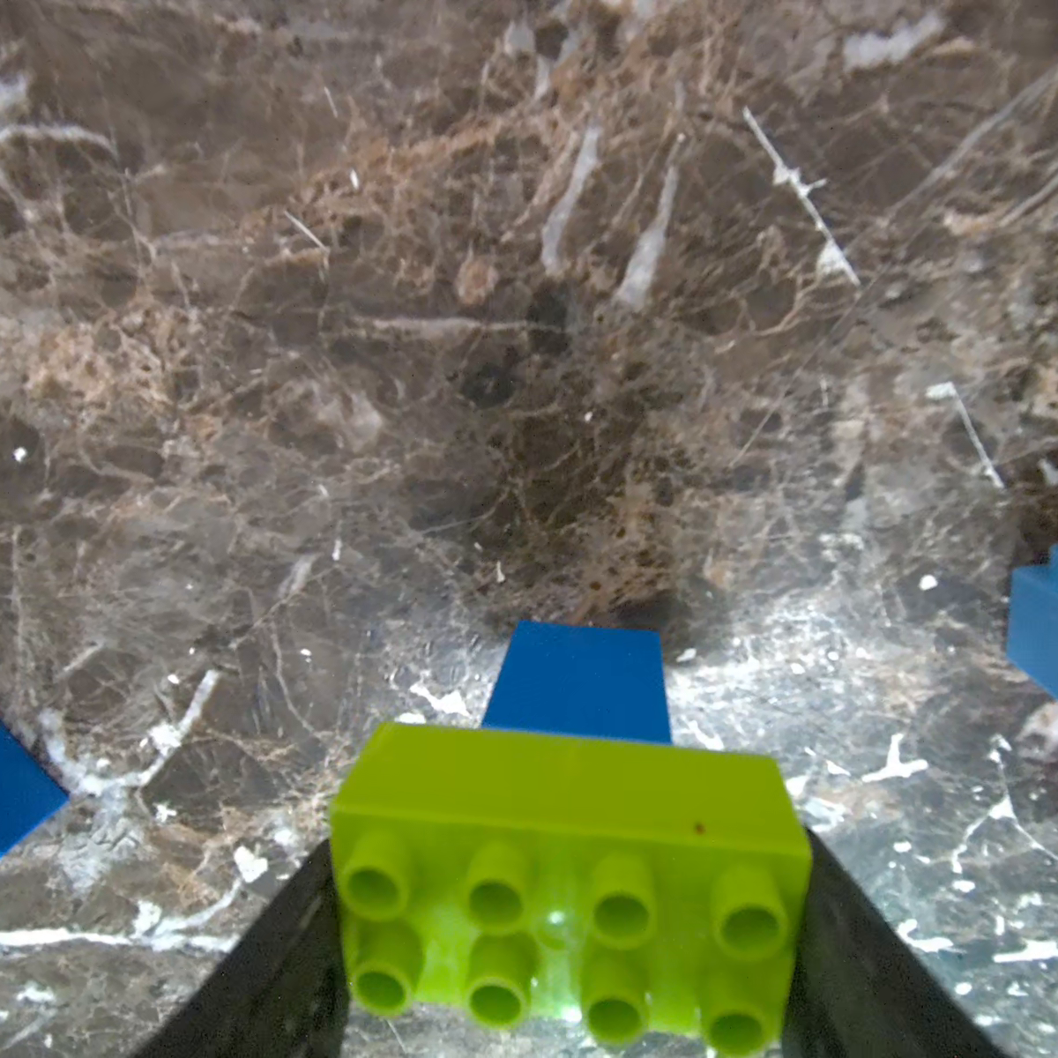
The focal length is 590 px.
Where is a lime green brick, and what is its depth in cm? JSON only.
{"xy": [570, 879], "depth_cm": 7.9}
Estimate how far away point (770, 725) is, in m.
0.136
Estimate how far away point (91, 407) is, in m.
0.129
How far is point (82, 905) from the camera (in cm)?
16.9
